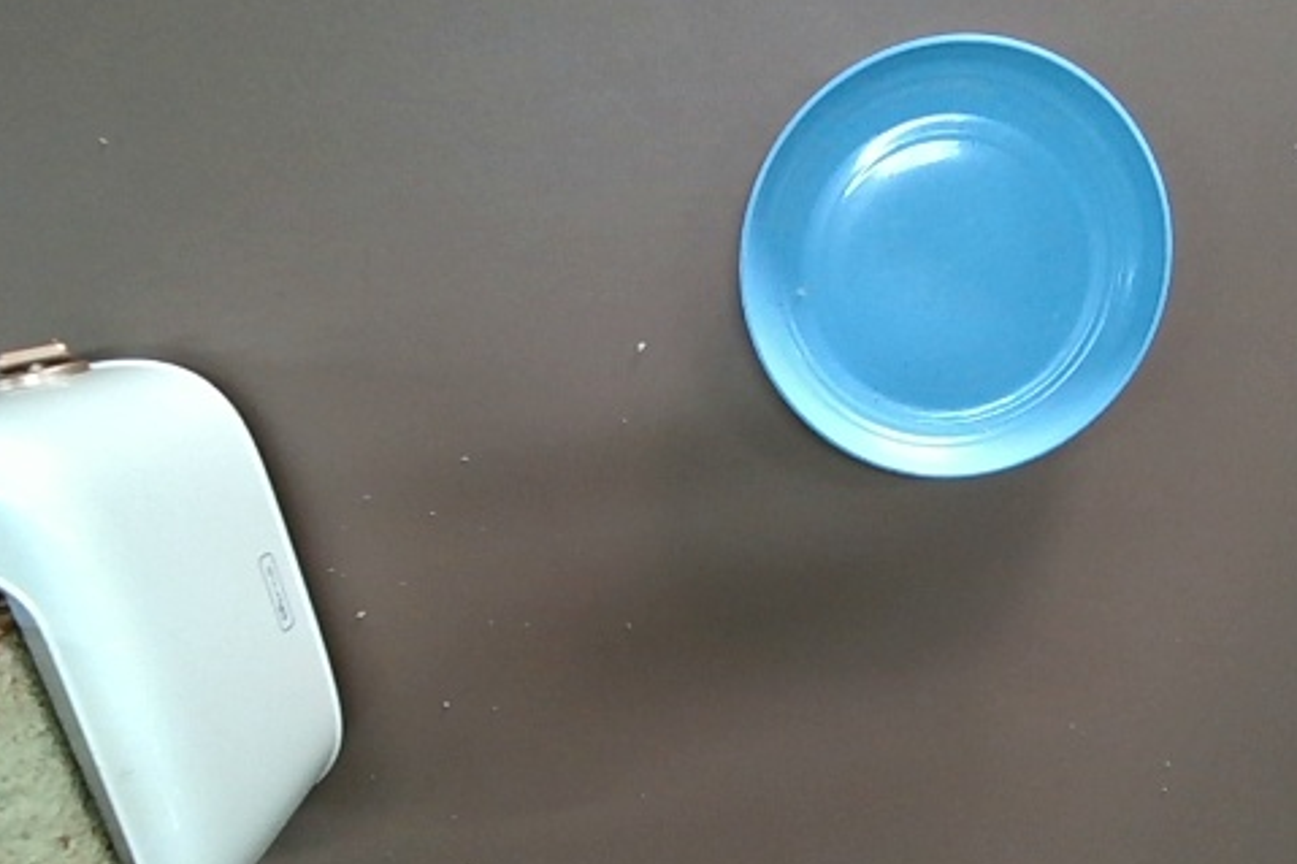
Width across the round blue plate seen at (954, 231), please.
195 millimetres
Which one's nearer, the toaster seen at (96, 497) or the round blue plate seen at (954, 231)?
the toaster
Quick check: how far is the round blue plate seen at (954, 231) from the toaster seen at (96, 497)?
373 millimetres
